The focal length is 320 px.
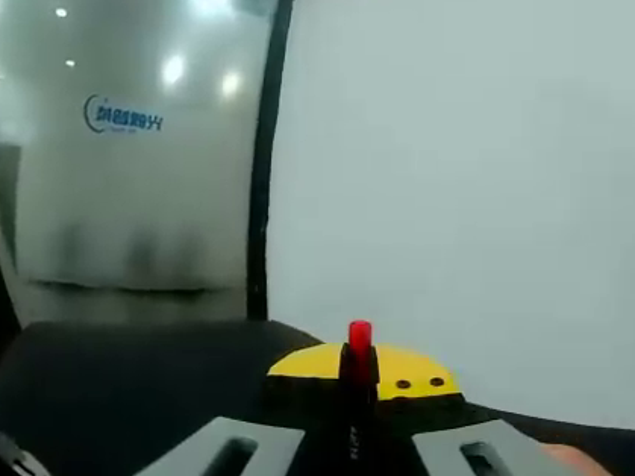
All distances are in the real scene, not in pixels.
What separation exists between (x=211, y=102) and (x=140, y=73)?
249 millimetres

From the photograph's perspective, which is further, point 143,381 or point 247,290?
point 247,290

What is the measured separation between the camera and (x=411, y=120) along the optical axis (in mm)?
515

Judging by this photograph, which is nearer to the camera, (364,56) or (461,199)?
(461,199)

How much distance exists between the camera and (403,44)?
0.524m

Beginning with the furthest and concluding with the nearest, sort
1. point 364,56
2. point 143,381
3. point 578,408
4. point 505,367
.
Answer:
point 364,56 → point 143,381 → point 505,367 → point 578,408

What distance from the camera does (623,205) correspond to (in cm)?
24.1

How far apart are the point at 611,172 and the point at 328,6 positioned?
0.847 meters

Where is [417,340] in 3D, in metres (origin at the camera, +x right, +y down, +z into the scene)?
(0.162, 0.177, 0.506)

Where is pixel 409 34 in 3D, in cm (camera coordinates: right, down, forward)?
(16.9, -39.2, 51.1)

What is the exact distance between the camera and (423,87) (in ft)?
1.609

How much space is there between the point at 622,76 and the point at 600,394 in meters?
0.405

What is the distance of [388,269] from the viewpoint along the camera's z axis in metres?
0.562

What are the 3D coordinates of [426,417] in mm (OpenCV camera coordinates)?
(24, 44, 66)

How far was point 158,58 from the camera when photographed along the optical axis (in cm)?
76.5

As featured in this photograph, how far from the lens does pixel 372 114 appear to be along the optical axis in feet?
1.969

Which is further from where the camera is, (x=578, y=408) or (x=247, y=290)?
(x=247, y=290)

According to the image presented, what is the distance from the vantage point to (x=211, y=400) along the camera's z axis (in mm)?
425

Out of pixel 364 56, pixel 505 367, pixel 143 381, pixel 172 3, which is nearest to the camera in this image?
pixel 505 367

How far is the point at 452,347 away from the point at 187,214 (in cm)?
75.7

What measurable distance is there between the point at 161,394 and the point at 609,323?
616 mm

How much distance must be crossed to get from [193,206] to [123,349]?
0.467m

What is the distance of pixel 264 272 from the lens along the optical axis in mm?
968
